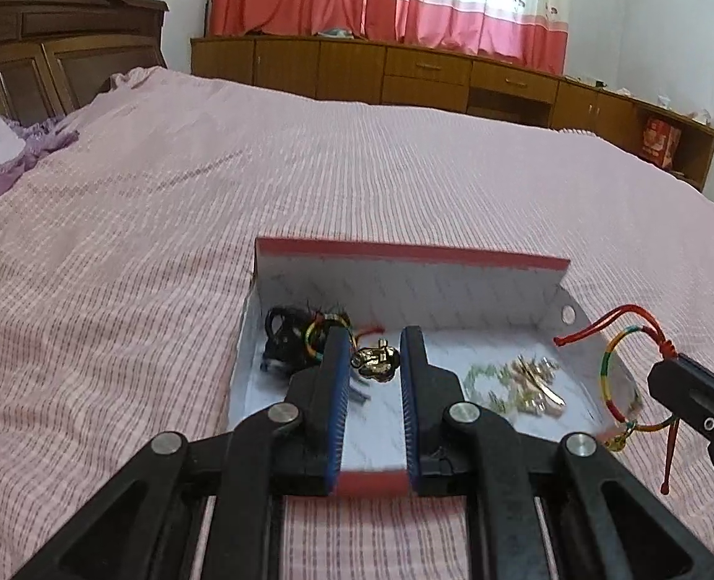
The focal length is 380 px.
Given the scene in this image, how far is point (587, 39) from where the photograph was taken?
1.89 m

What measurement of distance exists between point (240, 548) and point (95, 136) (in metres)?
0.72

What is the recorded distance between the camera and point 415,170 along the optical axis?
64.4 centimetres

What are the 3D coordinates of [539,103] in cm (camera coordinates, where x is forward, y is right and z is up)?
(196.0, 113.2, 113.6)

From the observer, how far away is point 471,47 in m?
2.04

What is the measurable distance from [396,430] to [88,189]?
50.0cm

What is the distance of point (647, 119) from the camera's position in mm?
1543

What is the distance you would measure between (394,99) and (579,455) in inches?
88.81

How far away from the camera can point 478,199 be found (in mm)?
571

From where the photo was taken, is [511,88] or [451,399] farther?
[511,88]

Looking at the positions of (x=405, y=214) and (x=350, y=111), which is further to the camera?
(x=350, y=111)

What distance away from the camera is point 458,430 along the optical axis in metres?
0.07

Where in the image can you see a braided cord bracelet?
[624,379]

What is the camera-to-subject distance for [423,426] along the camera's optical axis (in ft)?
0.26

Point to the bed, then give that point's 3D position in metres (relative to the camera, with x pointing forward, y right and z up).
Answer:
[132,236], at (0.376, -0.256, 0.055)

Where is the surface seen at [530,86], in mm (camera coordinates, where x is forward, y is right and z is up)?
(1883, 1046, 1205)

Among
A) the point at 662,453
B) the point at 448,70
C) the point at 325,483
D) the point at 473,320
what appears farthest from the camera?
the point at 448,70

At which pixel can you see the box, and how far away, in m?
(408,258), 0.276 m

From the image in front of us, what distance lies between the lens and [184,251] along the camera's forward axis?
13.86 inches

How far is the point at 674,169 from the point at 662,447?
2268 millimetres
